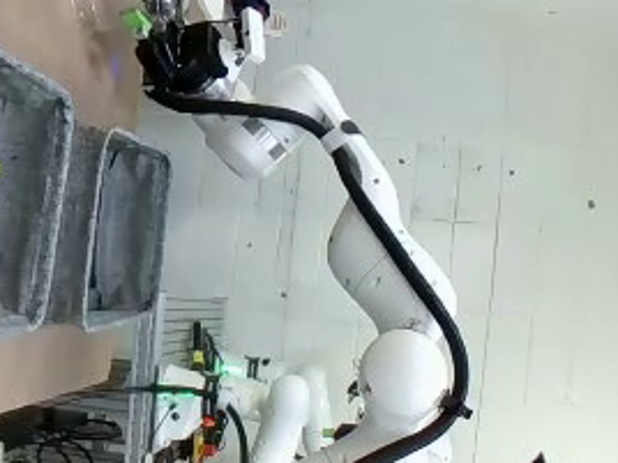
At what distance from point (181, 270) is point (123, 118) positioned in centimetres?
253.4

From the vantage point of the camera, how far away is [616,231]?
353.7cm

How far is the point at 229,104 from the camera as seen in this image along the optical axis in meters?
1.10

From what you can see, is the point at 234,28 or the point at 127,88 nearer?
the point at 234,28

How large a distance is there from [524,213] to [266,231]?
1.13m

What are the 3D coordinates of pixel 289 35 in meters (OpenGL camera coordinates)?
(-0.082, 0.899, -3.771)

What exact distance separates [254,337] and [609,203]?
167.2cm

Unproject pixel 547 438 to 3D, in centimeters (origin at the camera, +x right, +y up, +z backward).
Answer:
(105.1, -89.0, -347.7)

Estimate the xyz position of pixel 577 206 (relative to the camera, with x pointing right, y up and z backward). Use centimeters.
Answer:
(118.5, 11.8, -356.4)

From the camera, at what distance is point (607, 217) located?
139.64 inches

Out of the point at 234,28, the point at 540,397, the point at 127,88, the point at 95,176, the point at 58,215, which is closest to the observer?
the point at 58,215

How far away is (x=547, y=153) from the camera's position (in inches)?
141.59

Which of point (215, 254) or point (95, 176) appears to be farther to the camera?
point (215, 254)

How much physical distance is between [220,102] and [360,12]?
2786 mm

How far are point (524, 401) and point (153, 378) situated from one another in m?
2.03

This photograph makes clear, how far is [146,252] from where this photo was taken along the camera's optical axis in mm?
1114

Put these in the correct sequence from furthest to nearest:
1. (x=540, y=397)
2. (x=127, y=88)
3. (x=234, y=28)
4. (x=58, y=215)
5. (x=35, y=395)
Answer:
1. (x=540, y=397)
2. (x=127, y=88)
3. (x=234, y=28)
4. (x=35, y=395)
5. (x=58, y=215)

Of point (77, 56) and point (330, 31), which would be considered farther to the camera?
point (330, 31)

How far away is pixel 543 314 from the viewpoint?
353.4cm

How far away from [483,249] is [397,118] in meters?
0.69

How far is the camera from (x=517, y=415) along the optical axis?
11.471 ft

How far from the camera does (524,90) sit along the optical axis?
3629 millimetres

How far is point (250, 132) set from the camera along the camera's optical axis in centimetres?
114.0
